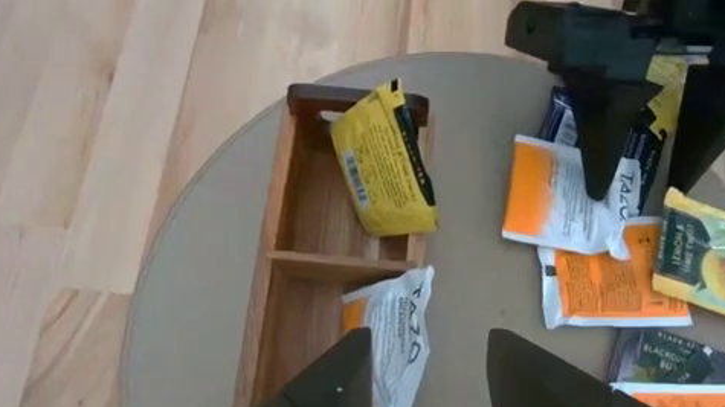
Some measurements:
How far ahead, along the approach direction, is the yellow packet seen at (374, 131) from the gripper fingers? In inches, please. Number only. 5.4
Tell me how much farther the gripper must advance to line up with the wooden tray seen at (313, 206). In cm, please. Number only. 18.1
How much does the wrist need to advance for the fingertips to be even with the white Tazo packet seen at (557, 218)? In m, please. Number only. 0.181
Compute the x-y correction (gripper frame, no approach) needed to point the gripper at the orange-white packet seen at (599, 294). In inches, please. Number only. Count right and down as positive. [4.2, 2.2]
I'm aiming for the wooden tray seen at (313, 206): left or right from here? left
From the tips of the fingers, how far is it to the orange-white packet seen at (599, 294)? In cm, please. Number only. 19.8
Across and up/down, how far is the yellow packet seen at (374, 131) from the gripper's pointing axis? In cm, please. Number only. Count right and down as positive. [-1.8, -3.3]
